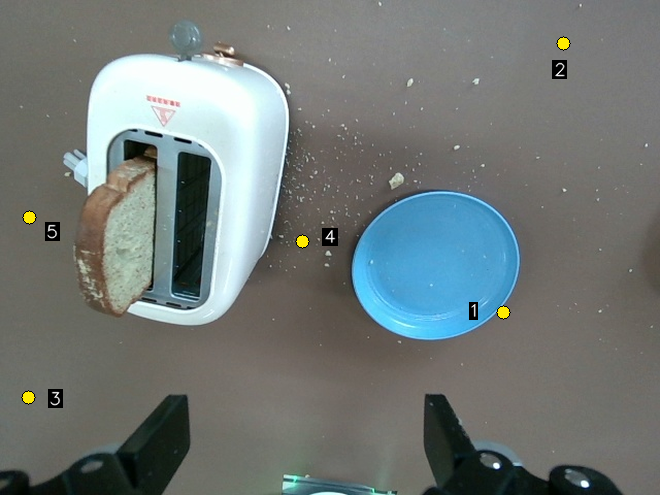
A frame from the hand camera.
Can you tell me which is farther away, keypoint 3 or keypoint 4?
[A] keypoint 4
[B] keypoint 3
B

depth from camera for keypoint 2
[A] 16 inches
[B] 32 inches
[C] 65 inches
A

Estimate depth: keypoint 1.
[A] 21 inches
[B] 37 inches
A

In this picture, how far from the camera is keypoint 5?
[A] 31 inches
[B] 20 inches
B

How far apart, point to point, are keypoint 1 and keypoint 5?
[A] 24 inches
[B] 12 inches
A

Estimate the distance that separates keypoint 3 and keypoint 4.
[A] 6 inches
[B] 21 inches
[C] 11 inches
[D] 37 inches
B

